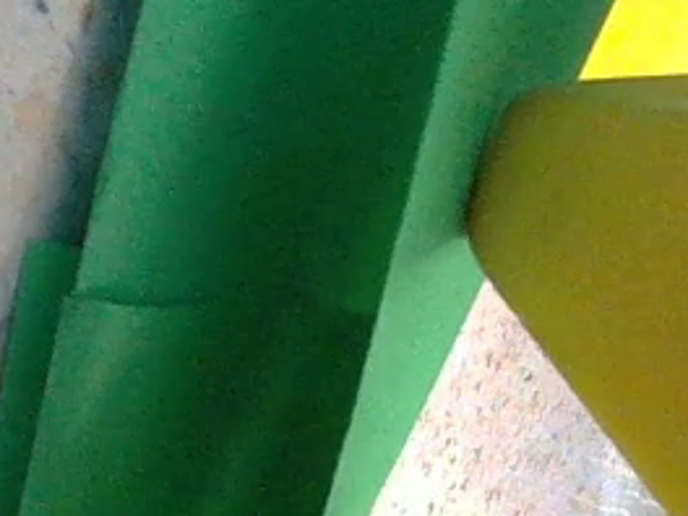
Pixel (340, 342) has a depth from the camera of 8.9 cm.
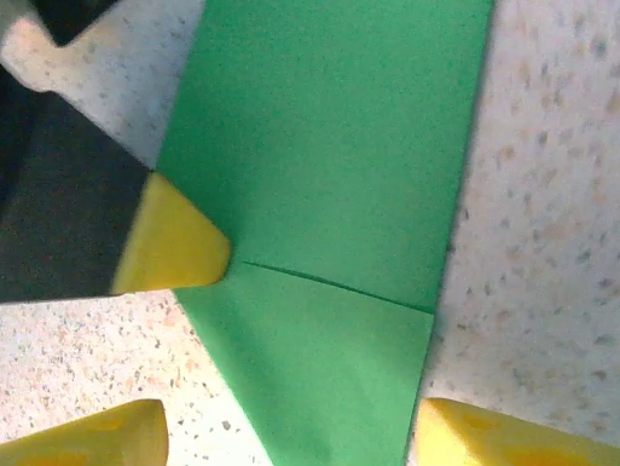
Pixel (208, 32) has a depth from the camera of 19.0 cm.
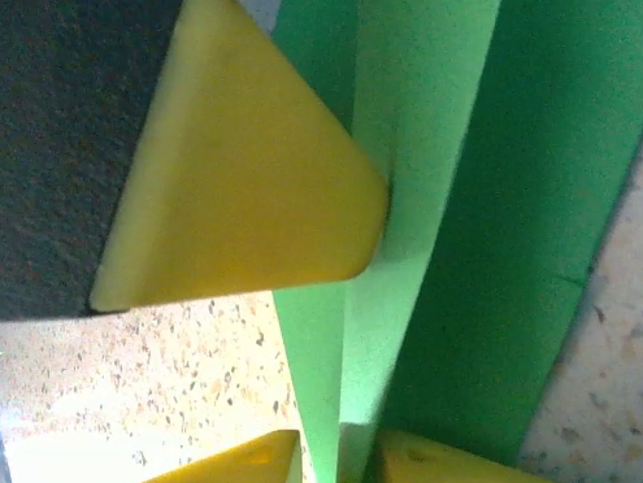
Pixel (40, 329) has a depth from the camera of 25.2 cm.
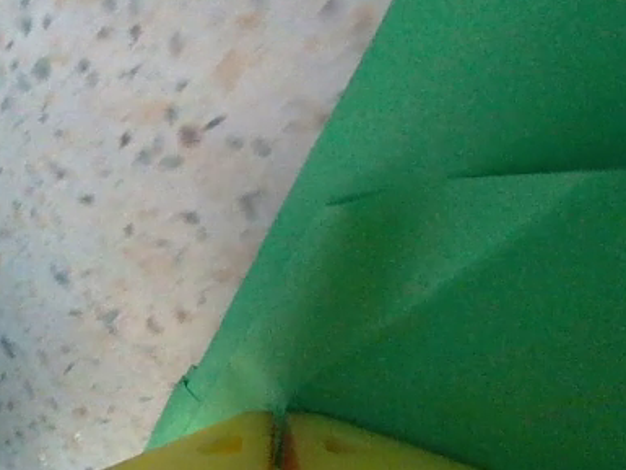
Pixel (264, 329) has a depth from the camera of 8.7 cm.
